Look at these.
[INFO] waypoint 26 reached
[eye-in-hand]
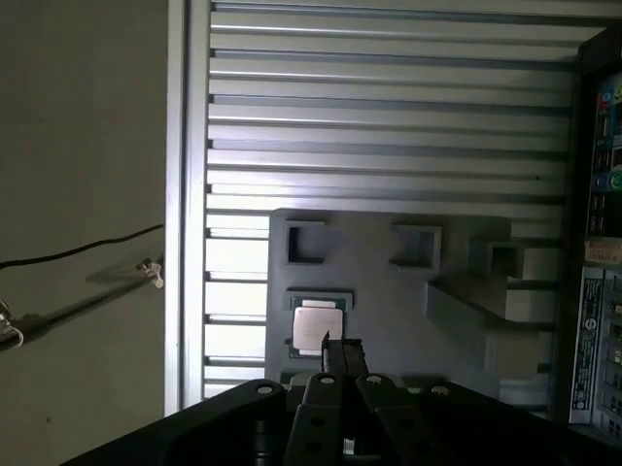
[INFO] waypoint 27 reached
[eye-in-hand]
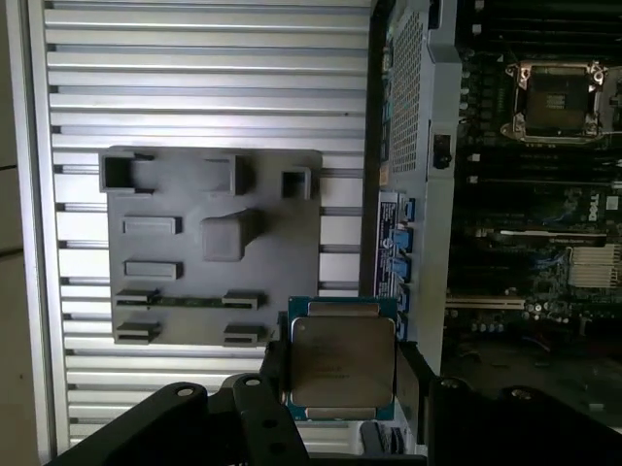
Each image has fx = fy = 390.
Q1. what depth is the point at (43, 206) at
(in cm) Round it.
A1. About 40 cm.

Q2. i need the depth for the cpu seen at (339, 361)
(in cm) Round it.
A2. About 16 cm.

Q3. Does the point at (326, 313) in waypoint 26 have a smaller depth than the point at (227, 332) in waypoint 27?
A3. Yep.

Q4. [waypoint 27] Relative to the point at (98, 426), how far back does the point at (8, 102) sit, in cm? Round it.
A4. About 75 cm.

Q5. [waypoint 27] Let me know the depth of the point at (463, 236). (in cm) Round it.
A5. About 38 cm.

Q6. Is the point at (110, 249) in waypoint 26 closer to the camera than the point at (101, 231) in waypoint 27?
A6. Nope.

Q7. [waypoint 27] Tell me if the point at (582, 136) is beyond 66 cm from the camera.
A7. Nope.

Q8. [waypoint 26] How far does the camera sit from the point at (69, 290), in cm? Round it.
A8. About 117 cm.

